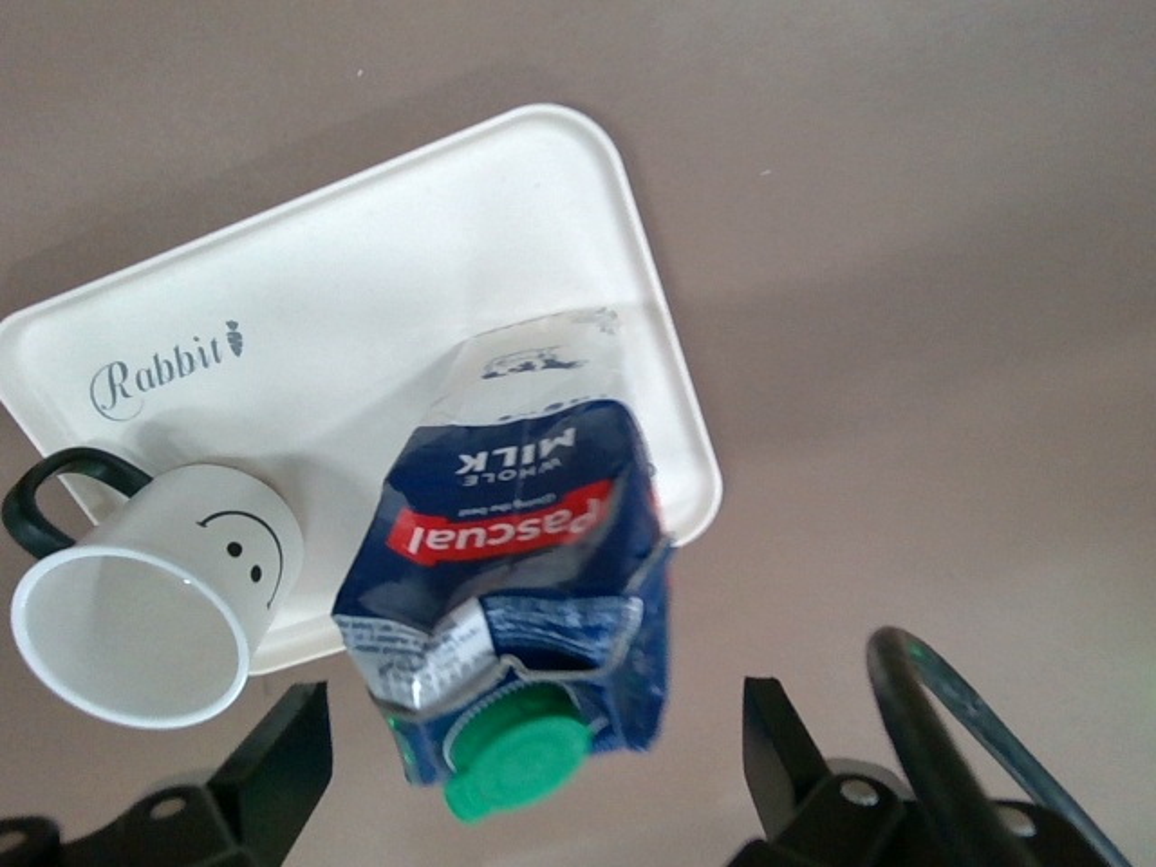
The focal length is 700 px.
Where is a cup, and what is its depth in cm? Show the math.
Position in the image: (141, 618)
Edges: (126, 725), (160, 475)
Apparent size = √((160 - 126)² + (725 - 475)²) = 252 px
Physical size ≈ 10.9 cm
Depth = focal length · physical size / apparent size = 700 · 10.9 / 252 = 30.3 cm
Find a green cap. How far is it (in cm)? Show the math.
Position in the image: (524, 745)
Edges: (445, 786), (579, 719)
Apparent size = √((579 - 445)² + (786 - 719)²) = 150 px
Physical size ≈ 3.2 cm
Depth = focal length · physical size / apparent size = 700 · 3.2 / 150 = 14.9 cm
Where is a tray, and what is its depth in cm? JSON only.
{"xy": [279, 347], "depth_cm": 32.2}
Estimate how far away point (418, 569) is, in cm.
15.3
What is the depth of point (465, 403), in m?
0.232
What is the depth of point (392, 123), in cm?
29.1
